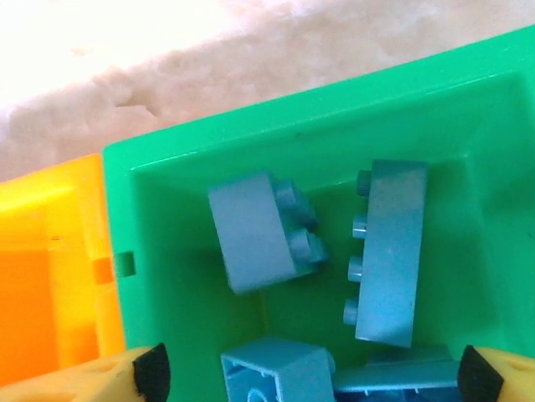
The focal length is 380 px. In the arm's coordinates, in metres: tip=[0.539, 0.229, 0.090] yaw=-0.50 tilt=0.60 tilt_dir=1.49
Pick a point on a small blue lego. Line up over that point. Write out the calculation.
Small blue lego: at (380, 315)
Spot straight below the gripper: (358, 319)
Error right in the image ≈ 0.012 m
Error up in the image ≈ 0.007 m
Image right, in the arm's axes = (cos(yaw), sin(yaw)) = (cos(-0.50), sin(-0.50)) = (0.878, -0.479)
Image up, in the arm's axes = (-sin(yaw), cos(yaw)) = (0.479, 0.878)
Move = error right * image right + error up * image up = 0.012 * (0.878, -0.479) + 0.007 * (0.479, 0.878) = (0.014, 0.000) m
Target = tip + move = (0.539, 0.229) + (0.014, 0.000) = (0.553, 0.229) m
Length of the move = sqrt(0.014^2 + 0.000^2) = 0.014 m
Lined up before moving (within 0.02 m)? 0.014 < 0.02, so yes
